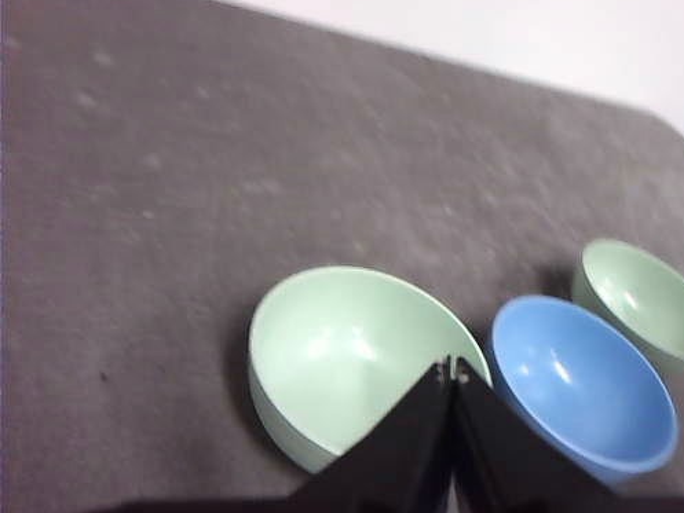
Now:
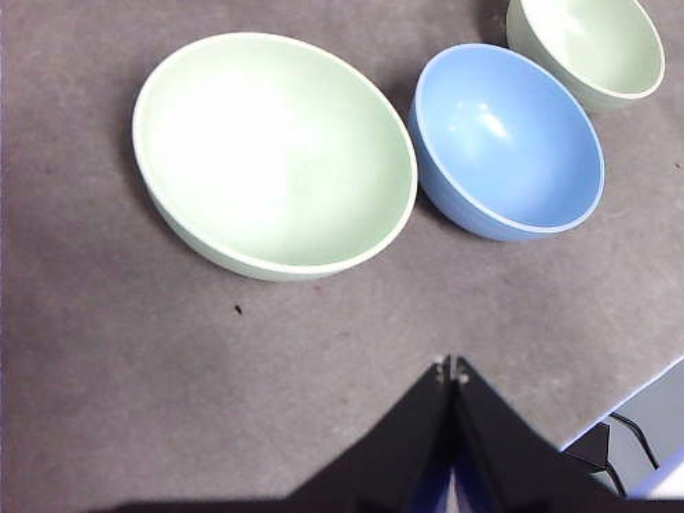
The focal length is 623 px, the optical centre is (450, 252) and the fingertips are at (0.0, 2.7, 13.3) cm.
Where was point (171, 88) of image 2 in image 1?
[287, 303]
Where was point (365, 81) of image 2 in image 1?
[447, 312]
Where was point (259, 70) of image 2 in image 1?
[357, 299]
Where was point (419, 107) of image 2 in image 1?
[494, 341]
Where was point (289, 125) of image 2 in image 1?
[374, 348]
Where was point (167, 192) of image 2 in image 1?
[270, 384]
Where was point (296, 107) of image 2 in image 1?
[383, 333]
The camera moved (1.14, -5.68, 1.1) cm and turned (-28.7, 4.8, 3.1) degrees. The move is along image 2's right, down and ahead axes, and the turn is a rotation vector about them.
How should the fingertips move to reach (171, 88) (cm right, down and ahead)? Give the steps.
In image 1: (287, 303)
Lens distortion: small
Without the rotation = (287, 303) rotated by (28.7, -4.8, -3.1) degrees = (206, -17)
Disparity in y = -17 - 88 = -105 px
Pixels from centre = -17 - 252 = -269 px
Depth = (focal length · move down - pixels from centre · move ahead) / disparity = (623 · (-5.68) - (-269) · 1.1) / (-105) = (-3538.64 - (-295.9)) / (-105) = -3242.74 / (-105) = 30.9 cm
Right of the camera = (x - centre x) · depth / focal length = (171 - 450) · 30.9 / 623 = -13.8 cm
Down from the camera = (y - centre y) · depth / focal length = (88 - 252) · 30.9 / 623 = -8.1 cm
From the fingertips = (right, down, depth) - fingertips = (-13.8, -8.1, 30.9) - (0.0, 2.7, 13.3) = (-13.8, -10.8, 17.6) cm
Between the fingers? no
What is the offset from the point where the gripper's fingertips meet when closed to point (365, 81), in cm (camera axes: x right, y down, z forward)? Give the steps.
In image 1: (447, 312)
Lens distortion: small
Without the rotation = (447, 312) rotated by (28.7, -4.8, -3.1) degrees = (386, -14)
Disparity in y = -14 - 81 = -95 px
Pixels from centre = -14 - 252 = -266 px
Depth = (focal length · move down - pixels from centre · move ahead) / disparity = (623 · (-5.68) - (-266) · 1.1) / (-95) = (-3538.64 - (-292.6)) / (-95) = -3246.04 / (-95) = 34.2 cm
Right of the camera = (x - centre x) · depth / focal length = (365 - 450) · 34.2 / 623 = -4.7 cm
Down from the camera = (y - centre y) · depth / focal length = (81 - 252) · 34.2 / 623 = -9.4 cm
From the fingertips = (right, down, depth) - fingertips = (-4.7, -9.4, 34.2) - (0.0, 2.7, 13.3) = (-4.7, -12.1, 20.9) cm
Between the fingers? no
